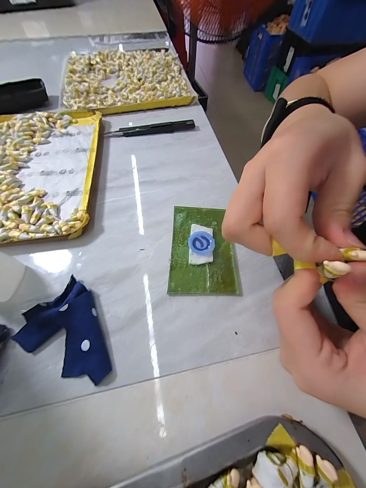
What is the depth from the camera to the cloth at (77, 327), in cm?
15.1
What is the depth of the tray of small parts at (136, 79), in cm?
37.1
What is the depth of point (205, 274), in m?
0.19
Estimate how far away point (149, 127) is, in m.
0.28
